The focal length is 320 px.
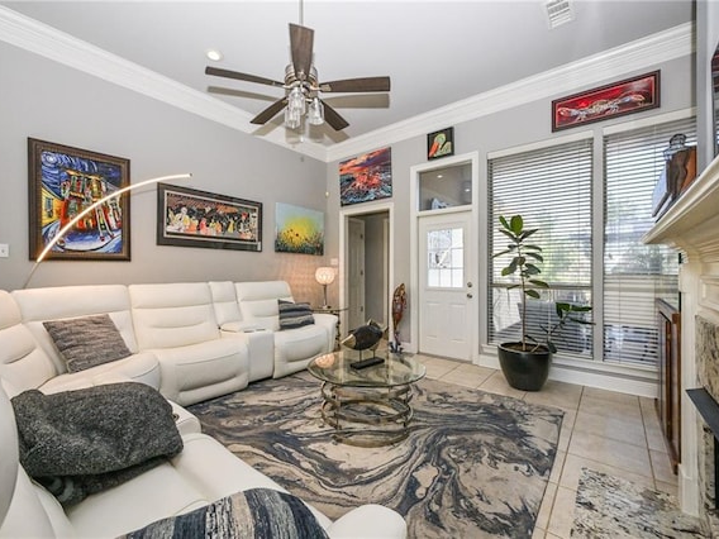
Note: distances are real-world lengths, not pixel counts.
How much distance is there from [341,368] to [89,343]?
5.94 feet

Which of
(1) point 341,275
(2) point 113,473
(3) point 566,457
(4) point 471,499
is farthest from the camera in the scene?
(1) point 341,275

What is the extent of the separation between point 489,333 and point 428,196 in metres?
1.91

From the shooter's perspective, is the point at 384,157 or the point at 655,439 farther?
the point at 384,157

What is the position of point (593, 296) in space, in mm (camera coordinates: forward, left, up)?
(3220, -2234, -262)

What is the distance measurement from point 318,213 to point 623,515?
4.50 meters

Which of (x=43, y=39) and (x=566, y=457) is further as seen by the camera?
(x=43, y=39)

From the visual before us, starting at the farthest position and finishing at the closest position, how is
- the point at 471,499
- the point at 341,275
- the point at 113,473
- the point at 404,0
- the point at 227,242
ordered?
the point at 341,275
the point at 227,242
the point at 404,0
the point at 471,499
the point at 113,473

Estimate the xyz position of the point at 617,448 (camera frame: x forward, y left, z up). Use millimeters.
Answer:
(2118, -1616, -1130)

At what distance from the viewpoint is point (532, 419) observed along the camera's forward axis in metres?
2.48

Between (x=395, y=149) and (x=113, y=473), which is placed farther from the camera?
(x=395, y=149)

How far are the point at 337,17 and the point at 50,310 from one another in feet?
10.2

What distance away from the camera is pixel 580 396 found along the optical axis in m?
2.96

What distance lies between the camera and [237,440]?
2.08 metres

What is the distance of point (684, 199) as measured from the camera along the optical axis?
42.3 inches

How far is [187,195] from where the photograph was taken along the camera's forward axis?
3.57 m

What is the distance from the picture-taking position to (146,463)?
1.07m

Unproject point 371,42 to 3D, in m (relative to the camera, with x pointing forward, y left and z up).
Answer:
(2.83, -0.10, 1.98)

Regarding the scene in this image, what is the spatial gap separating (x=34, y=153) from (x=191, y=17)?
172 cm

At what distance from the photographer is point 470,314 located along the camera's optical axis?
3.92 metres

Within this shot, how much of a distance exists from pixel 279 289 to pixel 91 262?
75.4 inches

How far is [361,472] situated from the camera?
1.80 metres

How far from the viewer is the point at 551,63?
10.5 ft
